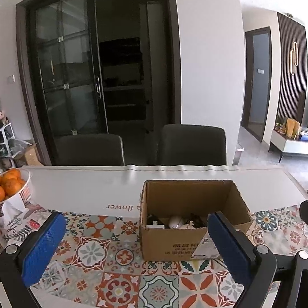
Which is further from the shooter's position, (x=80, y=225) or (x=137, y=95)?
(x=137, y=95)

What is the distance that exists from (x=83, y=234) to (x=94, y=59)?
1.469m

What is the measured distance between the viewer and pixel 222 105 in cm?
145.0

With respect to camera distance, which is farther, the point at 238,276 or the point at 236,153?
the point at 236,153

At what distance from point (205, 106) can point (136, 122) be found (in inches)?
86.89

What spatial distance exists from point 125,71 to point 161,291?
3.416 meters

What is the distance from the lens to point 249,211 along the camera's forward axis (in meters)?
0.320

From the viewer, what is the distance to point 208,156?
902 mm

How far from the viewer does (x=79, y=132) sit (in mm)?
1731

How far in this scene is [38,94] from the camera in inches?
57.23

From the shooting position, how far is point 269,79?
222.7cm

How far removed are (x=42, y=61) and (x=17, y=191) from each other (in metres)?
1.515

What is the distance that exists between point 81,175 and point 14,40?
173.6 cm

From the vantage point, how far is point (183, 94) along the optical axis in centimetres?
140.8

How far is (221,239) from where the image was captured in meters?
0.092

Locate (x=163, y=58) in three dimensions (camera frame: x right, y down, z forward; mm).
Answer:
(107, -899, 1444)

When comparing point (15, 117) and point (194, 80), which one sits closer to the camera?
point (194, 80)

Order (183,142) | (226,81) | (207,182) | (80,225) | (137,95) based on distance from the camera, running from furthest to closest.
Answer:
(137,95) > (226,81) > (183,142) > (80,225) > (207,182)

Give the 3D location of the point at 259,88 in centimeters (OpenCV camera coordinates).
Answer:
(232.4, -145.6, 306.3)

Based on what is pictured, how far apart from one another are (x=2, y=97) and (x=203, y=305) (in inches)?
93.07

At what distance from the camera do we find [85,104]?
5.165ft

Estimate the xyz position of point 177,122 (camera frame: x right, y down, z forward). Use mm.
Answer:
(213, -282, 1534)

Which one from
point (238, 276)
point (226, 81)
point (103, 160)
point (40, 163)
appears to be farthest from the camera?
point (40, 163)
